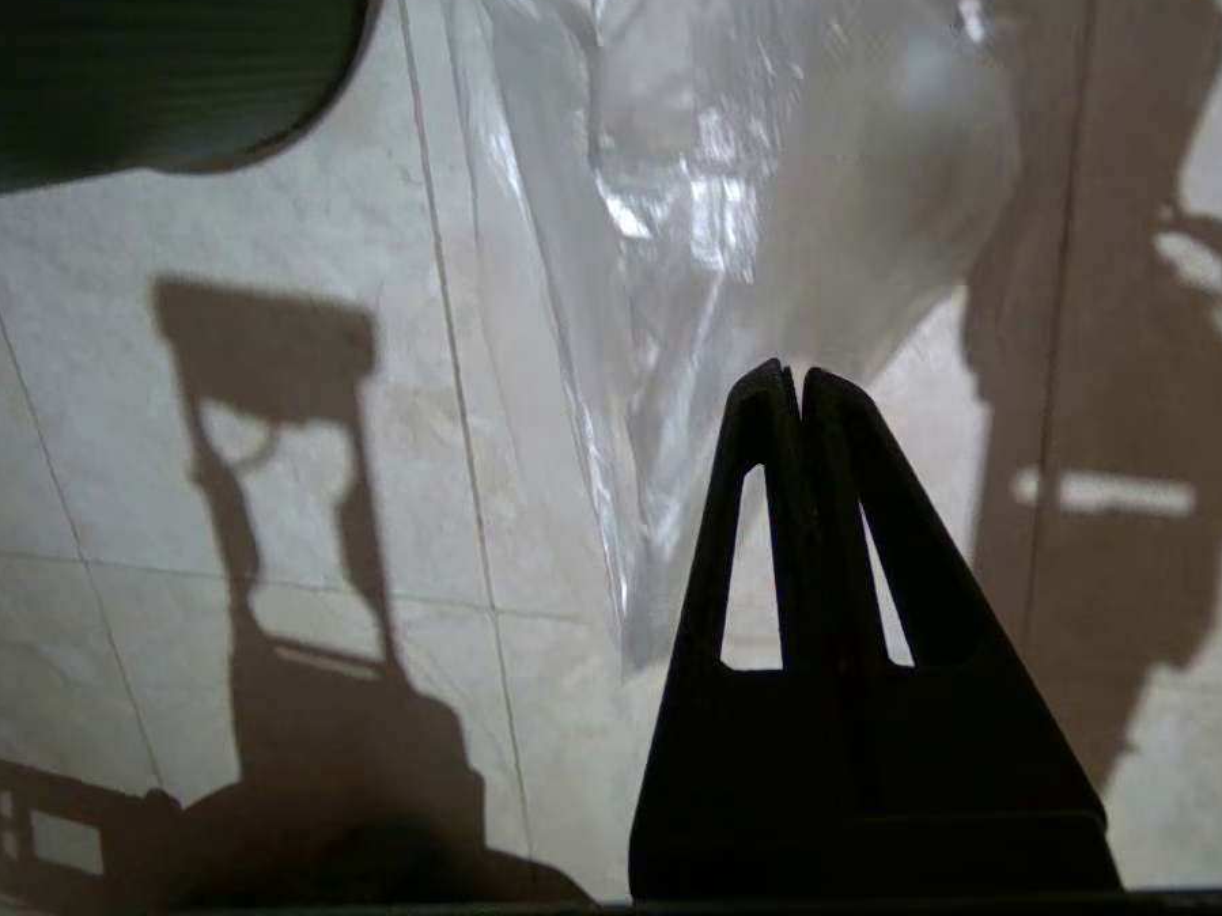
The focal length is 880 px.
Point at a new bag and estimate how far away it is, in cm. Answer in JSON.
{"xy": [734, 167], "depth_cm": 39.0}
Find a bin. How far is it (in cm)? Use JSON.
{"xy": [68, 61], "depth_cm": 27.8}
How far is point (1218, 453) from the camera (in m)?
0.40
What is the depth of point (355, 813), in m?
0.63
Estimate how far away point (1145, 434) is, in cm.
39.9
